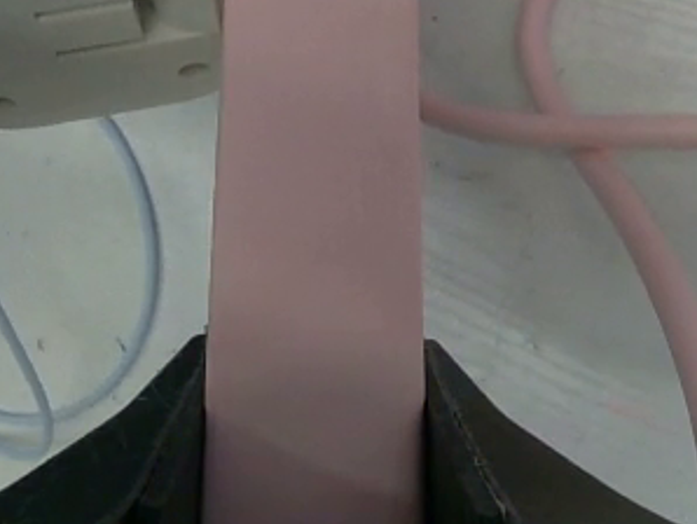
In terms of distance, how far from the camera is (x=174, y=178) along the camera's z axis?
0.270 m

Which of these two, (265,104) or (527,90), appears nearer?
(265,104)

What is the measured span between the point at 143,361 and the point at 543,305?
0.124 metres

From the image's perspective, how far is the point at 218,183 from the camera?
0.119 m

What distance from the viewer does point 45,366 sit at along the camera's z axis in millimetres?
298

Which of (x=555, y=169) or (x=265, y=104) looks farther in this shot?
(x=555, y=169)

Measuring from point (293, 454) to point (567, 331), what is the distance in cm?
14.2

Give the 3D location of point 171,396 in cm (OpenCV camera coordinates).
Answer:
(-2.2, 1.7, 11.4)

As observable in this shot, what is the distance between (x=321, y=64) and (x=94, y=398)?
0.200 m

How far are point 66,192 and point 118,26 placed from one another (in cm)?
14.9

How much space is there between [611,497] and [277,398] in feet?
0.135

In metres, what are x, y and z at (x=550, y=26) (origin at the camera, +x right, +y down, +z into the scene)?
(0.050, -0.058, 0.226)

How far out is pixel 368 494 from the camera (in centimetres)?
10.9

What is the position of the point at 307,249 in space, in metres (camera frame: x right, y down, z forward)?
(-0.005, -0.002, 0.117)

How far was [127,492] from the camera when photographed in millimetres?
85

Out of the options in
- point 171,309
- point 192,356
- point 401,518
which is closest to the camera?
point 401,518

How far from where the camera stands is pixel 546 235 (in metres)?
0.235

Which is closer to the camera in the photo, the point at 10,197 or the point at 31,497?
the point at 31,497

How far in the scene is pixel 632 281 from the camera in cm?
22.9

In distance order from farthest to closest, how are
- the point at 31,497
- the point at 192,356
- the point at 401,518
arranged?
the point at 192,356
the point at 401,518
the point at 31,497

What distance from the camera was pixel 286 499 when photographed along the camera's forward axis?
10.9cm

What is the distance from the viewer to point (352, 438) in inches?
4.37

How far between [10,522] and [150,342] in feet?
0.689
